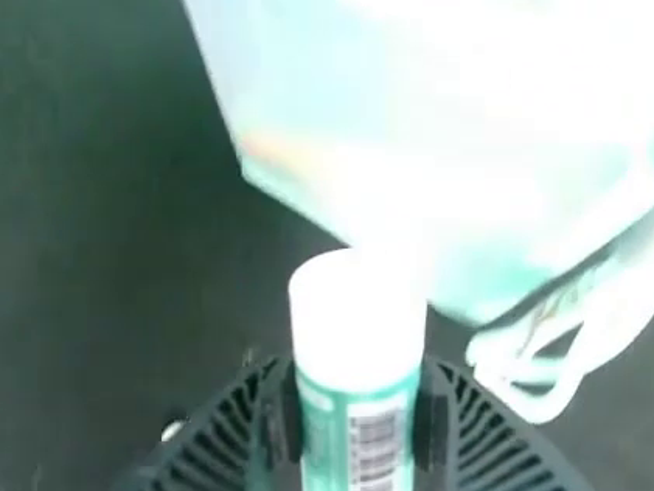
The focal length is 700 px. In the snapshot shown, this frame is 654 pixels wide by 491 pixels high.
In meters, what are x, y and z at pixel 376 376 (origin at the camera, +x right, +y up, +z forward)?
(0.008, -0.022, 0.118)

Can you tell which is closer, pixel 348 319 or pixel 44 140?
pixel 348 319

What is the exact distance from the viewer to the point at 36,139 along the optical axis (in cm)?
31.6

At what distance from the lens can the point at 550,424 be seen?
0.301m

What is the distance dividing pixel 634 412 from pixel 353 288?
0.241 meters

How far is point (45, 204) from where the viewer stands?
1.012 ft

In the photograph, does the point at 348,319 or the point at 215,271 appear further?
the point at 215,271

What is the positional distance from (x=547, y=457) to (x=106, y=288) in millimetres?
237

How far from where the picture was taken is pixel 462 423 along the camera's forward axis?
0.365 feet

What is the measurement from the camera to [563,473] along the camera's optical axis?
9.4 centimetres

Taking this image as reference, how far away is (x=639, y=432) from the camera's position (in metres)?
0.304

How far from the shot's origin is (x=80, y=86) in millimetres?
324

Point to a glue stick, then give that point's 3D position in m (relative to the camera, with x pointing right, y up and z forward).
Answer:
(351,362), at (0.004, -0.020, 0.117)

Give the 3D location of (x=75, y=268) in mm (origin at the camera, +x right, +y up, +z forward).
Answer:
(-103, -10, 302)

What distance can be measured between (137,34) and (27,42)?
0.152 ft

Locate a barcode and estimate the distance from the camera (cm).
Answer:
(373,462), 12.5 cm

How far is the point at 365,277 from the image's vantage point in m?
0.121

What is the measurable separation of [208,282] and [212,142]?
0.214 ft
